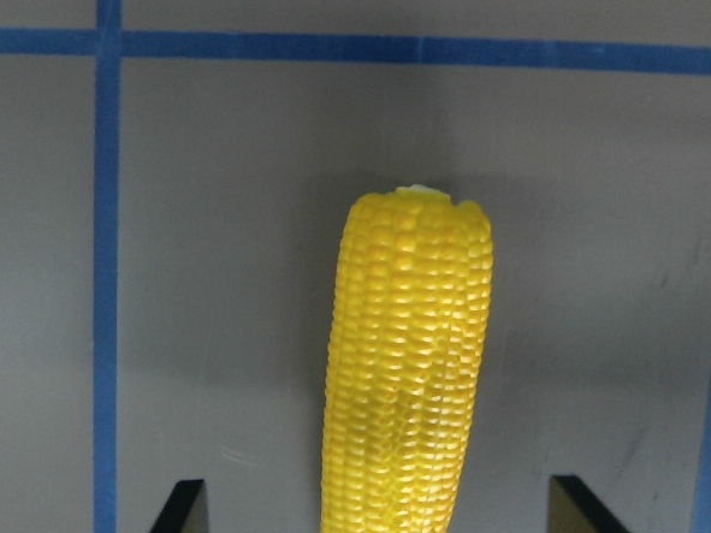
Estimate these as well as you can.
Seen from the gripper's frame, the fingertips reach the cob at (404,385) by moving 1.1 centimeters right, 2.7 centimeters up and 1.4 centimeters forward.
